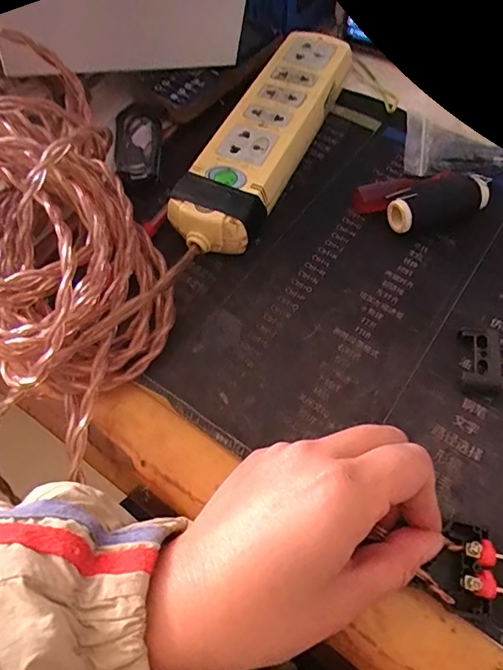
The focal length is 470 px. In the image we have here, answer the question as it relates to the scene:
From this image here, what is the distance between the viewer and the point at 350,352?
10.79 inches

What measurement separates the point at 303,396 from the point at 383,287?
9.0 centimetres

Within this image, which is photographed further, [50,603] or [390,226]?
[390,226]

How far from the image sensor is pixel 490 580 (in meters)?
0.206

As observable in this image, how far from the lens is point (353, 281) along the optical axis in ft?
0.975

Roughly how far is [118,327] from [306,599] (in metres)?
0.164

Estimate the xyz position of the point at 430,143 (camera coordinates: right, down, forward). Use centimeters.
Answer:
(12.8, -13.8, 33.7)

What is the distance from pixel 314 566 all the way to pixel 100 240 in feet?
0.640

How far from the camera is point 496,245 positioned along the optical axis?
0.308m

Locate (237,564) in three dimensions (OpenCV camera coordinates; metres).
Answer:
(-0.005, 0.083, 0.170)

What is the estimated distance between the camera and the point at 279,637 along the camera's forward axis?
0.549 feet

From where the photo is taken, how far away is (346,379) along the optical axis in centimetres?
26.6

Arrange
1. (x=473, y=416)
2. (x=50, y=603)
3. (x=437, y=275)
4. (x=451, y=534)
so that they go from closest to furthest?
(x=50, y=603), (x=451, y=534), (x=473, y=416), (x=437, y=275)

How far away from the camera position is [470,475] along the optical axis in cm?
24.0

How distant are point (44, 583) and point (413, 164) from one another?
335mm

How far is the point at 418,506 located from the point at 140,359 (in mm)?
161

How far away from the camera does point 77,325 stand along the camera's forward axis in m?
0.255

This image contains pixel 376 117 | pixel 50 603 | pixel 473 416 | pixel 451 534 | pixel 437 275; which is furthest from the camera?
pixel 376 117

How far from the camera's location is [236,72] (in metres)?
0.378

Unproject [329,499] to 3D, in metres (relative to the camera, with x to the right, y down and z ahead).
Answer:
(0.028, 0.059, 0.169)

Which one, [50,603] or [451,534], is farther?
[451,534]

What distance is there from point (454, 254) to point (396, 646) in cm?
22.4

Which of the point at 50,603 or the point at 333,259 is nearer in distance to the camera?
the point at 50,603
